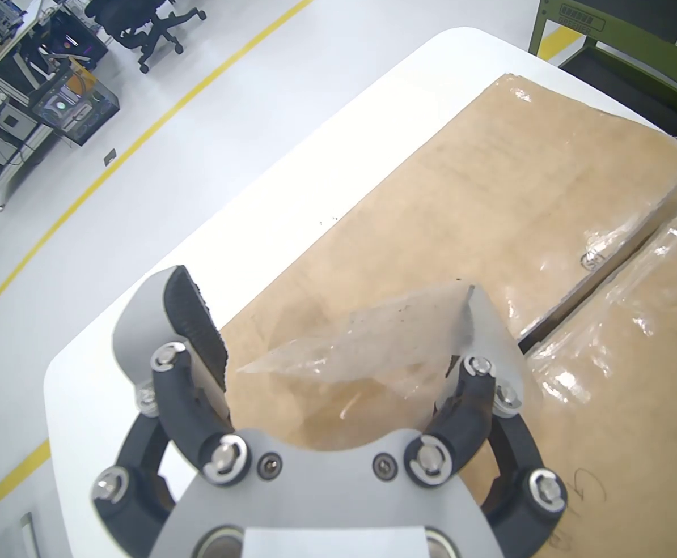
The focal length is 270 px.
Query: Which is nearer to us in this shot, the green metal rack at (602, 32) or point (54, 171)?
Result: The green metal rack at (602, 32).
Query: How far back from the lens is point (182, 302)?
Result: It's roughly 9.4 cm from the lens.
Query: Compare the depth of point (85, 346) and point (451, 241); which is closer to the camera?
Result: Point (451, 241) is closer to the camera.
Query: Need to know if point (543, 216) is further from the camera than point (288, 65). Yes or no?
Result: no
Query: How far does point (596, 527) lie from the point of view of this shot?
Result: 10.4 cm from the camera.
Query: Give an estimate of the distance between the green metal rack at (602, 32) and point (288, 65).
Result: 143.2 cm or so.
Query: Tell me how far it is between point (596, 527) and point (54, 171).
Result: They're about 318.2 cm apart.
